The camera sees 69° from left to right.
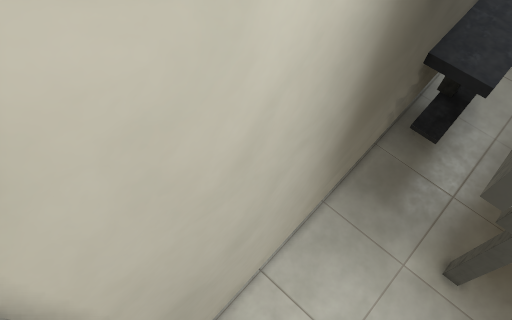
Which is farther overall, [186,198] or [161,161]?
[186,198]

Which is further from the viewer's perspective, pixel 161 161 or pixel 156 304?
pixel 156 304

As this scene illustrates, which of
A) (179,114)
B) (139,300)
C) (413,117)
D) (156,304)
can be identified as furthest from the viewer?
(413,117)

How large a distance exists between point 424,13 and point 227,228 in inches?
31.43

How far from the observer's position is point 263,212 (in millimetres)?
1034

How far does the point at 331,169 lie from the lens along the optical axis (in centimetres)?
141.6

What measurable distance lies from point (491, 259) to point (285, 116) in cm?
99.0

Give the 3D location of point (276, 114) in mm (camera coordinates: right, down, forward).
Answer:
(37, -82, 674)

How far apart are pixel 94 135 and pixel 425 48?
1.323m

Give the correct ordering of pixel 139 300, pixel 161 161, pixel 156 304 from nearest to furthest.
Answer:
pixel 161 161 → pixel 139 300 → pixel 156 304

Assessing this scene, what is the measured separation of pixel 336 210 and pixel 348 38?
3.533 feet

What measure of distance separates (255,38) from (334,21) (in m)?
0.212

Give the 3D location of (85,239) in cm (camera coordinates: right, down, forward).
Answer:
(-20.9, 9.7, 45.6)

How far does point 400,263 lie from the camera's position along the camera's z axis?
155.3 cm

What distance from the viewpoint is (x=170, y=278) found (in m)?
0.782

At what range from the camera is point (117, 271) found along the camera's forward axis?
0.575 m

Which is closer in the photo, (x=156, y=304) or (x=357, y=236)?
(x=156, y=304)

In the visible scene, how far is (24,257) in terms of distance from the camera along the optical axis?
0.391m

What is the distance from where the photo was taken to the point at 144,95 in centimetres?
37.9

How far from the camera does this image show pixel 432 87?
2.015 metres

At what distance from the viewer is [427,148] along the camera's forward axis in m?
1.826

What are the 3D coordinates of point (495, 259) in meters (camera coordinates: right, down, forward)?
(0.788, 0.327, 1.227)

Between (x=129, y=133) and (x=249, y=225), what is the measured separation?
65.2 cm
